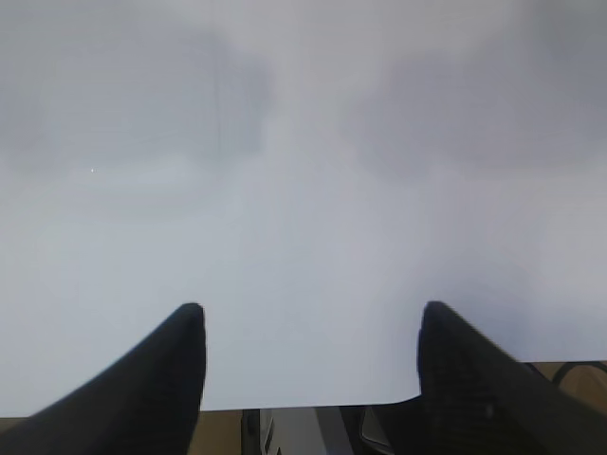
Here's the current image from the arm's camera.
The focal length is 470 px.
How far is point (439,282) from me, looking through this camera (centimetres)? Digits only.
Answer:
25.4
Depth to point (606,276), please. Answer in centimetres. Digits only.
Answer:
26.7
How far from the camera would you say point (189,419) is (centimetres)? Digits only.
Answer:
10.7
For the log: distance between point (573,255) and point (439,282) (centimetres)? Digits only.
Answer:
7.7
Next, the distance between point (412,272) and point (354,367). Answer in centimetres. Digits only.
Answer:
6.1
depth of point (573,255)
Answer in centimetres. Digits only.
Answer:
26.1
What's the range from the camera to point (412,272) (centimetres)? Digits only.
Answer:
25.1
